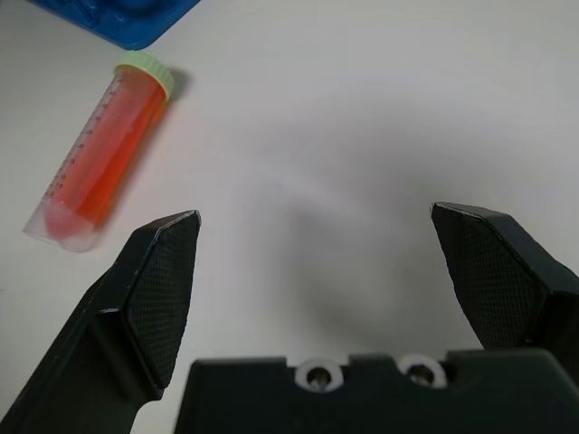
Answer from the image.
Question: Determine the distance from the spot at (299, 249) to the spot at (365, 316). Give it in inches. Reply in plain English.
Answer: Roughly 1.6 in in a straight line.

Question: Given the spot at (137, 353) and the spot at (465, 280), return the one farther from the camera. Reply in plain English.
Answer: The spot at (465, 280) is the farther one.

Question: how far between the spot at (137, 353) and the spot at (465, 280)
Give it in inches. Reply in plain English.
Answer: My estimate is 2.9 in.

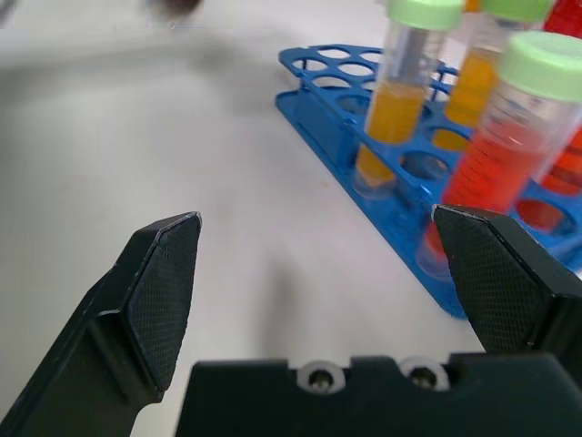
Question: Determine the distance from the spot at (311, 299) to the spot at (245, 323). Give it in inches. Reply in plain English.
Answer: Roughly 1.3 in in a straight line.

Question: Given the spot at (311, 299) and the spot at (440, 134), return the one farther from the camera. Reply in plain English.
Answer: The spot at (440, 134) is the farther one.

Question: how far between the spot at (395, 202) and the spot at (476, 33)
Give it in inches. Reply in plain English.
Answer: My estimate is 4.1 in.

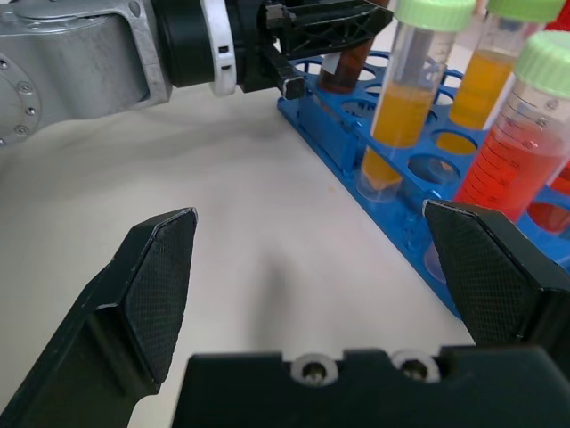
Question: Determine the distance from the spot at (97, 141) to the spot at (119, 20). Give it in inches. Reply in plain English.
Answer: Roughly 4.8 in in a straight line.

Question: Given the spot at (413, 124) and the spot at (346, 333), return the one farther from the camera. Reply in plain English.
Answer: The spot at (413, 124) is the farther one.

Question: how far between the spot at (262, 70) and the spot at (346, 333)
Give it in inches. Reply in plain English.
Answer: My estimate is 5.7 in.

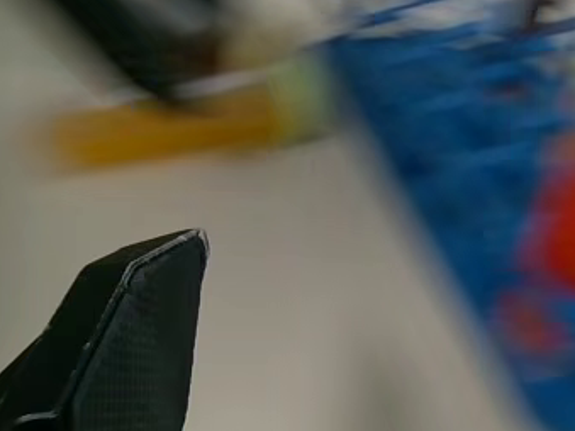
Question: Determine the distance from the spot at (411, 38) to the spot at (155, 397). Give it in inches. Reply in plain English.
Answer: Roughly 9.4 in in a straight line.

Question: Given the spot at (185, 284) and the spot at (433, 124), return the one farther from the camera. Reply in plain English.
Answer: The spot at (433, 124) is the farther one.

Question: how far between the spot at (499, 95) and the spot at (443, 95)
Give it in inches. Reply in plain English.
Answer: My estimate is 0.9 in.

